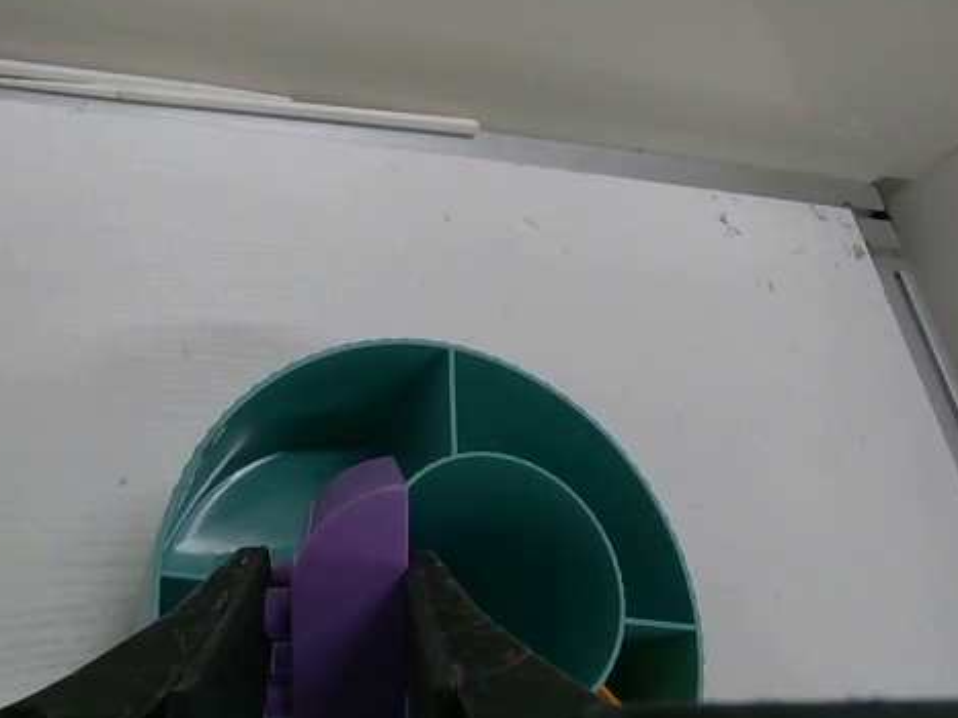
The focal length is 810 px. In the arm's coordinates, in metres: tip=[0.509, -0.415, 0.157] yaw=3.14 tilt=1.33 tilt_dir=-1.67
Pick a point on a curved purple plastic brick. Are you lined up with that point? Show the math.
Curved purple plastic brick: pixel (351, 561)
Where the gripper would land if it went straight down: (333, 566)
Gap right in the image ≈ -0.002 m
Gap up in the image ≈ -0.004 m
Image right, in the arm's axes = (cos(yaw), sin(yaw)) = (cos(3.14), sin(3.14)) = (-1.000, 0.002)
Image up, in the arm's axes = (-sin(yaw), cos(yaw)) = (-0.002, -1.000)
Move = gap right * image right + gap up * image up = -0.002 * (-1.000, 0.002) + (-0.004) * (-0.002, -1.000) = (0.002, 0.004) m
Target = tip + move = (0.509, -0.415) + (0.002, 0.004) = (0.511, -0.411) m
Distance to move = sqrt(0.002^2 + 0.004^2) = 0.004 m
Lined up (within 0.02 m)? 0.004 < 0.02, so yes
